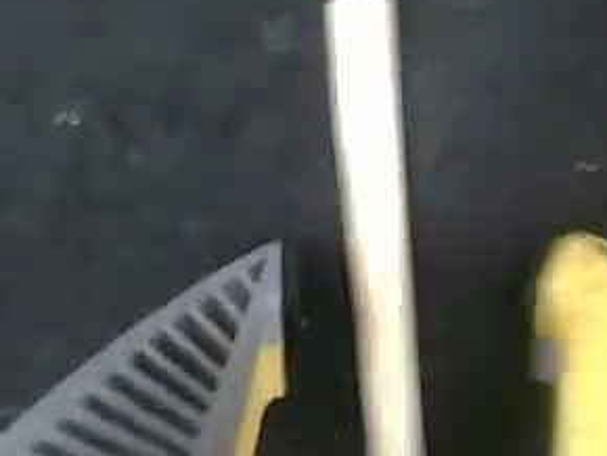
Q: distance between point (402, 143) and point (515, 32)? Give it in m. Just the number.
0.02
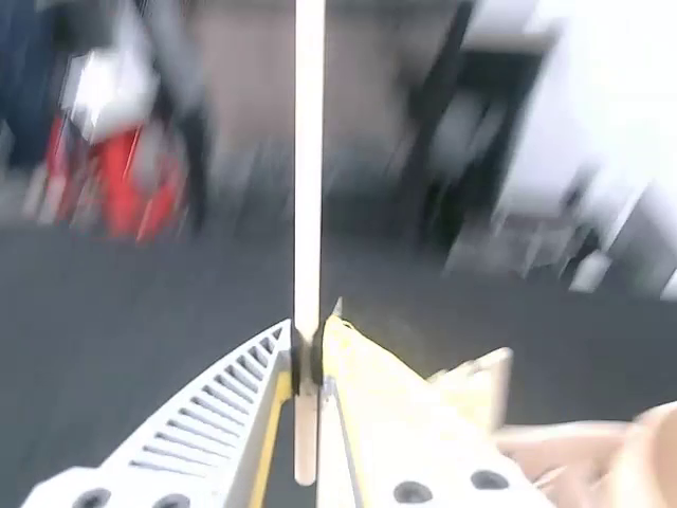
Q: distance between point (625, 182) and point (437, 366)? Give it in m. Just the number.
1.37
